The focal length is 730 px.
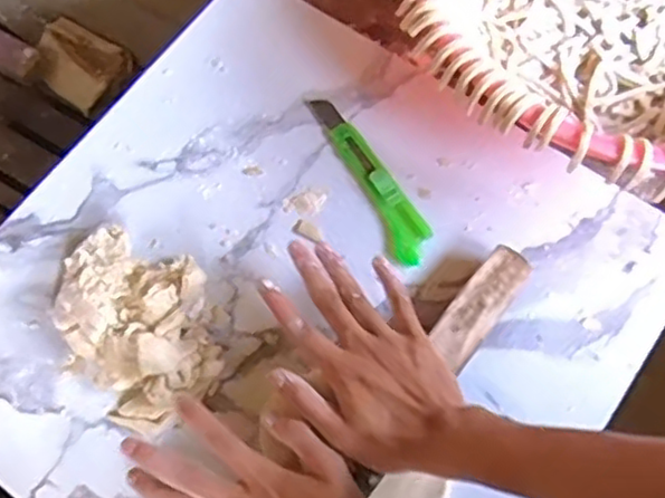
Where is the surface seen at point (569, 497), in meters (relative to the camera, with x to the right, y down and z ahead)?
(0.140, 0.147, 0.442)

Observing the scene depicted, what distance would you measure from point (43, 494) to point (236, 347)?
0.596 ft

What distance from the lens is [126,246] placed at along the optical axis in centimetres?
60.6

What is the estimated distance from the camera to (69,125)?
3.594 ft

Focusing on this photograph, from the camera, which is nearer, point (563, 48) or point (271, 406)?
point (271, 406)

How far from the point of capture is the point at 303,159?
25.59 inches

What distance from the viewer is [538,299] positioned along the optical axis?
606 millimetres

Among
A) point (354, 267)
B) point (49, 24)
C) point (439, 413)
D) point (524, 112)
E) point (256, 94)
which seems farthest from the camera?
point (49, 24)

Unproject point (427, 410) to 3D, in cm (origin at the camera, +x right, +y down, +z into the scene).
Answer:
(6.4, 11.0, 50.4)

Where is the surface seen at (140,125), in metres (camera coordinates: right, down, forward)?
(-0.174, -0.112, 0.657)

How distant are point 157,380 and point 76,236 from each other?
155 mm

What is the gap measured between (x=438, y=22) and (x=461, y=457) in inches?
12.83

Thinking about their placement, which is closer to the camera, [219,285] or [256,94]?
[219,285]

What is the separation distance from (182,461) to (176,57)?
382 mm

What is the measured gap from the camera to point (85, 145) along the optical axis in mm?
649

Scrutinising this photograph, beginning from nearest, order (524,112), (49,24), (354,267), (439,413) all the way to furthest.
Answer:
1. (439,413)
2. (524,112)
3. (354,267)
4. (49,24)

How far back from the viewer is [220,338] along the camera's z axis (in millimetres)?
591

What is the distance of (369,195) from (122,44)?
2.107 ft

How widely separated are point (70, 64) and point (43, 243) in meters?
0.563

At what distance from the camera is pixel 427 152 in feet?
2.149

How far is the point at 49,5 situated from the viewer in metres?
1.110

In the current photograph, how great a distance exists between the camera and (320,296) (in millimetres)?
546

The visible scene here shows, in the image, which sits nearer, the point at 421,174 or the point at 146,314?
the point at 146,314
